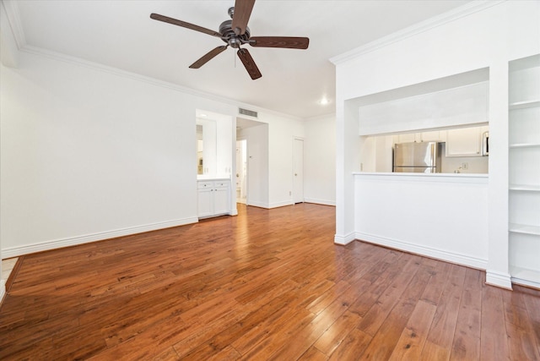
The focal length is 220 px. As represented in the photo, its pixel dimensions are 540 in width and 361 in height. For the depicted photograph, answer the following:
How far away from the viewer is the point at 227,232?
4004 mm

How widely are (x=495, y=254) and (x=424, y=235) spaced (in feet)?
2.38

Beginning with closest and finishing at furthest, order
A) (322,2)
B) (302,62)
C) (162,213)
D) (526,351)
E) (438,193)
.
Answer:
(526,351) < (322,2) < (438,193) < (302,62) < (162,213)

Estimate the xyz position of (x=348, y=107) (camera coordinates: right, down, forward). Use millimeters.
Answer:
(1176, -1093, 3289)

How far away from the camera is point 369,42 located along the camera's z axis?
2859mm

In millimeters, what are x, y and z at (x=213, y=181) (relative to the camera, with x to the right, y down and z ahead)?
(-1336, 20, 5121)

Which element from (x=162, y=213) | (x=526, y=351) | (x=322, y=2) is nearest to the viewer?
(x=526, y=351)

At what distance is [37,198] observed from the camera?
9.97ft

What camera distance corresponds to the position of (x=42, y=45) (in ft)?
9.53

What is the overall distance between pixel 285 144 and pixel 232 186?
230 centimetres

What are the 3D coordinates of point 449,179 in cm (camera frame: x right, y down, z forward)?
(220, -1, 267)

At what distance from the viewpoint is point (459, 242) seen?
2621 mm

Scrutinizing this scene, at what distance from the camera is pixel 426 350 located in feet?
4.60

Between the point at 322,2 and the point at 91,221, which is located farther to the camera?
the point at 91,221

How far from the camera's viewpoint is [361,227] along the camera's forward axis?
3.49m

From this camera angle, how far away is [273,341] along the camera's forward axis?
4.85 feet

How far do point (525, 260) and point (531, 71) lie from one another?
1.89 meters

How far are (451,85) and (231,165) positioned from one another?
431 cm

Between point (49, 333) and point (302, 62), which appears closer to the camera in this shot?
point (49, 333)

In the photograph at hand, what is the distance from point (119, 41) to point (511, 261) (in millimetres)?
5253

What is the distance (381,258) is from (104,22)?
172 inches

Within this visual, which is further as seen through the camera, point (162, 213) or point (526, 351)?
point (162, 213)

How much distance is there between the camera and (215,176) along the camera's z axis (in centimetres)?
582
